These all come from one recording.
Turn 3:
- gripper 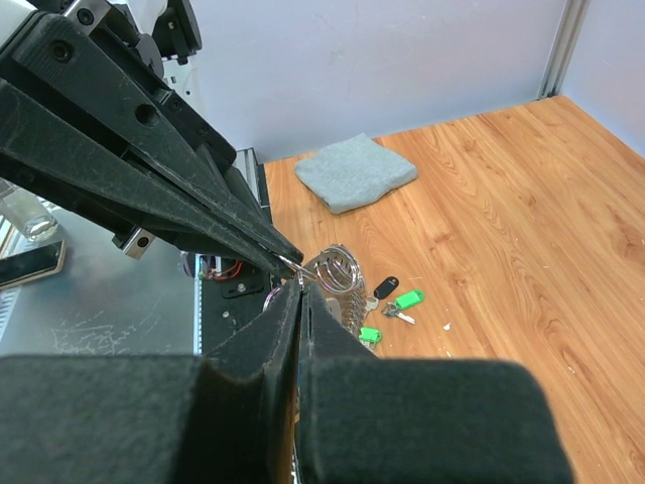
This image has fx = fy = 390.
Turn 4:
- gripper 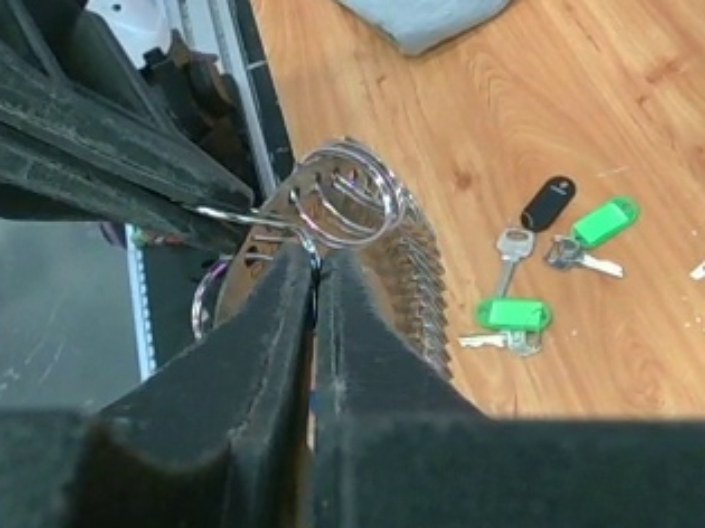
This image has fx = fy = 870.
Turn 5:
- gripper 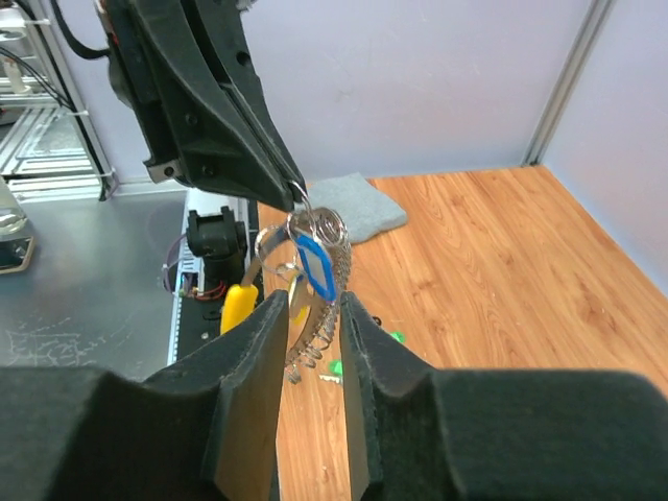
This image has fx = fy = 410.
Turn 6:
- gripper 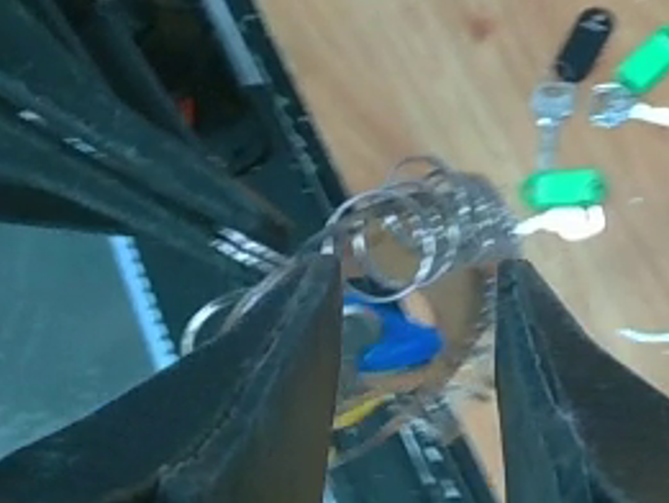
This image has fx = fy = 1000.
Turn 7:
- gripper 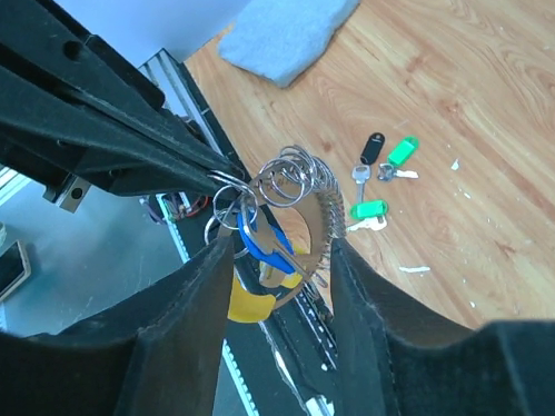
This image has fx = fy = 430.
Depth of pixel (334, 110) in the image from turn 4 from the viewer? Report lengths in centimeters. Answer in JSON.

{"estimate_cm": 70.8}

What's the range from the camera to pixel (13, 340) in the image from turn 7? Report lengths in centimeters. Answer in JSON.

{"estimate_cm": 4.2}

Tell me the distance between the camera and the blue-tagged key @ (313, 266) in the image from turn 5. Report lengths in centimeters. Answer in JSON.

{"estimate_cm": 19.4}

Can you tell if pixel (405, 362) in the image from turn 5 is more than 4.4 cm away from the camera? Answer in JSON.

{"estimate": true}

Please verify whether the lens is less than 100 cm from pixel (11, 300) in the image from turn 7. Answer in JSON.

{"estimate": true}

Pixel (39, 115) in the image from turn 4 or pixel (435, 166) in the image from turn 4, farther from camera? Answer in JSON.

{"estimate": "pixel (435, 166) in the image from turn 4"}

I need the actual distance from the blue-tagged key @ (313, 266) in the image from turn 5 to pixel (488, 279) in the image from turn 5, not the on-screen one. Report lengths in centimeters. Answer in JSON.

{"estimate_cm": 62.0}

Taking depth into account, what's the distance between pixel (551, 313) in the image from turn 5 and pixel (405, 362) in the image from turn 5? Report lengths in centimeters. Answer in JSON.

{"estimate_cm": 70.9}

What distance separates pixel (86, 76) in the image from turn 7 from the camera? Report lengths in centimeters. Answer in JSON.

{"estimate_cm": 16.8}

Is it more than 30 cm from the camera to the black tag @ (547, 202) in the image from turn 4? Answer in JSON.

{"estimate": true}

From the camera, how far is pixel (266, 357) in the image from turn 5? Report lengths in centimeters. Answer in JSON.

{"estimate_cm": 10.1}

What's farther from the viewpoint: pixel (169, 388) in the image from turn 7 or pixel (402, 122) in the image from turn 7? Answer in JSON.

{"estimate": "pixel (402, 122) in the image from turn 7"}

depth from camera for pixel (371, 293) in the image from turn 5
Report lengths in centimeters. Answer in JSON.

{"estimate_cm": 70.4}

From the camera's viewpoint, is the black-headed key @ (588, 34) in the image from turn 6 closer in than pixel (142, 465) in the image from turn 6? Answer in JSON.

{"estimate": false}

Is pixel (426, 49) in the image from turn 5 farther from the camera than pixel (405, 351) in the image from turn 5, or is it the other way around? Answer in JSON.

{"estimate": "pixel (426, 49) in the image from turn 5"}

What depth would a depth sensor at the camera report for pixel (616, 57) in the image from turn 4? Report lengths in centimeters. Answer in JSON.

{"estimate_cm": 64.6}

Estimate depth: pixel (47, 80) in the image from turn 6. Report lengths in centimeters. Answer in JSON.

{"estimate_cm": 17.1}

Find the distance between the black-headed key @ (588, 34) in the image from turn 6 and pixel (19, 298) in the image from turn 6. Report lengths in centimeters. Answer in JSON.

{"estimate_cm": 39.2}

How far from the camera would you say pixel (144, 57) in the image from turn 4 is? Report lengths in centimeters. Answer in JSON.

{"estimate_cm": 56.3}

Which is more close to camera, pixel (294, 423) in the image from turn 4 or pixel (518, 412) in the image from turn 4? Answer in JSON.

{"estimate": "pixel (294, 423) in the image from turn 4"}

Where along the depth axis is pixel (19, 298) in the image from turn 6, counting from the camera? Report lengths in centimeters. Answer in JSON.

{"estimate_cm": 66.6}

